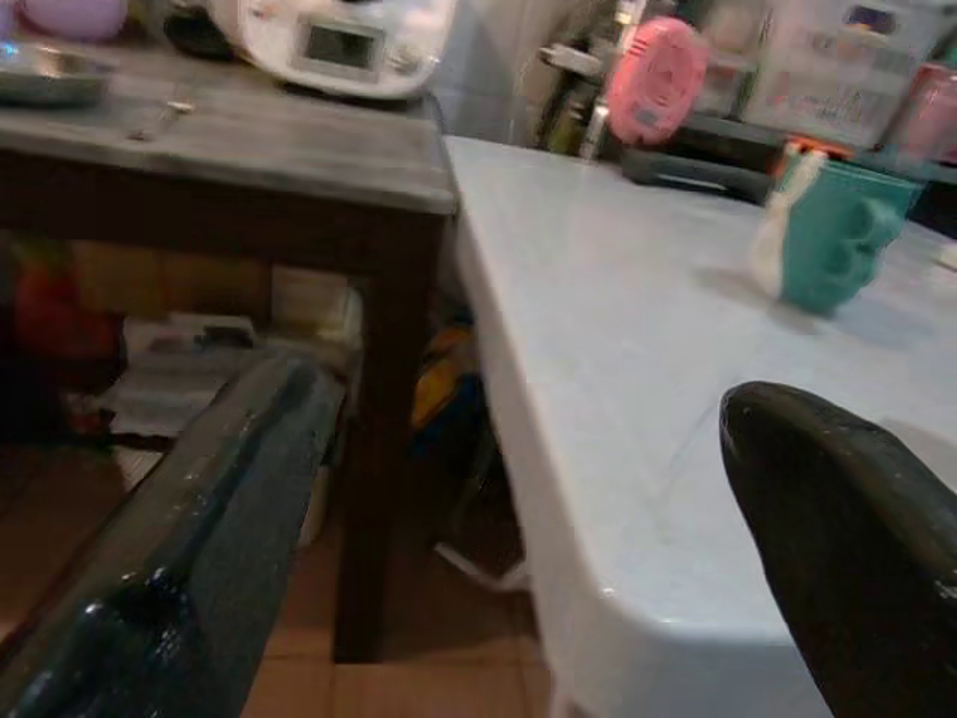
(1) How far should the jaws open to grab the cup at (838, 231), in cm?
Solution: Around 8.1 centimetres, I'd say.
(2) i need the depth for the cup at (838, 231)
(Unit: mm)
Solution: Somewhere near 380 millimetres.
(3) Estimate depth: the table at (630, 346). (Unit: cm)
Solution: Depth: 32.5 centimetres.
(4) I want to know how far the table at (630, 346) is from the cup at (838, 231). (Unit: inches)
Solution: I get 6.7 inches.
